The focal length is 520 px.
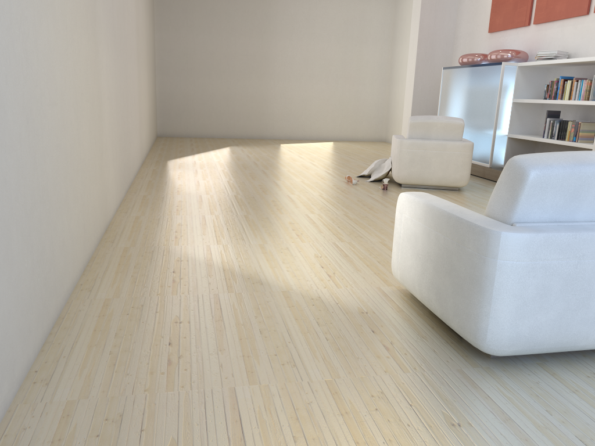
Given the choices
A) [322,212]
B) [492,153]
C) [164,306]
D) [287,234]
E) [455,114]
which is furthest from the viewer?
[455,114]

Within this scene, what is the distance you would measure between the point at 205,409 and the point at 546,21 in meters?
7.13

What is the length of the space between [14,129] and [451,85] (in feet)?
24.2

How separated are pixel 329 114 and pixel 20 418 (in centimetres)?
1116

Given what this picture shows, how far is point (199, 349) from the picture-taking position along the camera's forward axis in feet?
6.95

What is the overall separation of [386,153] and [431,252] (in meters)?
7.91

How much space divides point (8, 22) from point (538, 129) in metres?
6.92

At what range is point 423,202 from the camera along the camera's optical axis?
2444 millimetres

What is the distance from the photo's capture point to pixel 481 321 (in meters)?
2.02

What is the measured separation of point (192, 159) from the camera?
7888 mm

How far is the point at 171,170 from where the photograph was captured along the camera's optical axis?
22.3 feet

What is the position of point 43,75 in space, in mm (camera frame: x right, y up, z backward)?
(-1066, 621, -2165)

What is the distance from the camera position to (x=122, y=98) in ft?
16.4

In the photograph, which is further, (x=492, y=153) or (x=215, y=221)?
(x=492, y=153)

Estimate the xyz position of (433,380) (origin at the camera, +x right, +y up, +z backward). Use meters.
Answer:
(0.52, -0.60, -1.96)

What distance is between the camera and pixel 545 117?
21.0 ft

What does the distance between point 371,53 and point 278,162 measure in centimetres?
542

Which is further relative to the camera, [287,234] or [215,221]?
[215,221]

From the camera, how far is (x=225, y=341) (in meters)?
2.19

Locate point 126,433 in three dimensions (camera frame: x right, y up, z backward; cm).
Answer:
(-53, -65, -158)

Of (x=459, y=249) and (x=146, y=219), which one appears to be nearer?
(x=459, y=249)

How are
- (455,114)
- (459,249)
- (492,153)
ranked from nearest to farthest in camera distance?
1. (459,249)
2. (492,153)
3. (455,114)

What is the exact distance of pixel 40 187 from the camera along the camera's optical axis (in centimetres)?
209
